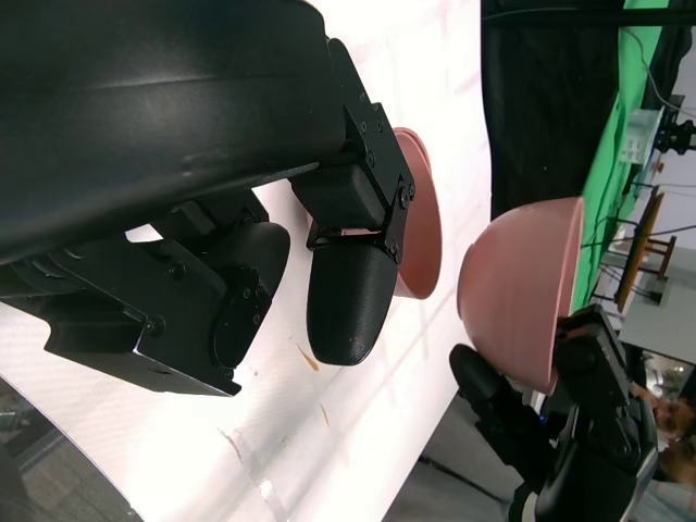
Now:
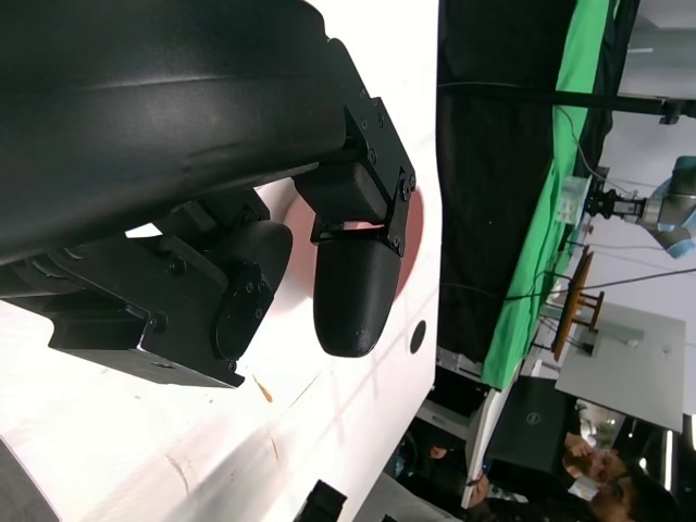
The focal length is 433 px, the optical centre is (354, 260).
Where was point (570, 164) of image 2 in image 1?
[638, 96]
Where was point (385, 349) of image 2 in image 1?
[434, 310]
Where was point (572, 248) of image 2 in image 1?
[638, 190]
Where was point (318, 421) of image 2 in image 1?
[367, 385]
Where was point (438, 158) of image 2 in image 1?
[486, 101]
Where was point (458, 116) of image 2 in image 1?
[507, 52]
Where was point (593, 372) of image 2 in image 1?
[661, 322]
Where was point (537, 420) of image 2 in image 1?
hidden
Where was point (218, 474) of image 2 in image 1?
[269, 441]
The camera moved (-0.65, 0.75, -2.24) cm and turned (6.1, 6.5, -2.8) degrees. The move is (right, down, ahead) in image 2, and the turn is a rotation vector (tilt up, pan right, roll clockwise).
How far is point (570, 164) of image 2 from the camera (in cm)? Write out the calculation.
Match in image 1: (638, 96)
Lens distortion: small
Corrected for the turn = (638, 96) rotated by (-6.1, -6.5, 2.8) degrees = (571, 167)
Parallax in y = 167 − 164 = 3 px, too small to triangulate
Depth by eye ≈ 97.8 cm
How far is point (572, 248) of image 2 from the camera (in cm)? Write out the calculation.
Match in image 1: (638, 190)
Lens distortion: small
Corrected for the turn = (638, 190) rotated by (-6.1, -6.5, 2.8) degrees = (572, 251)
Parallax in y = 251 − 248 = 3 px, too small to triangulate
Depth by eye ≈ 137.1 cm
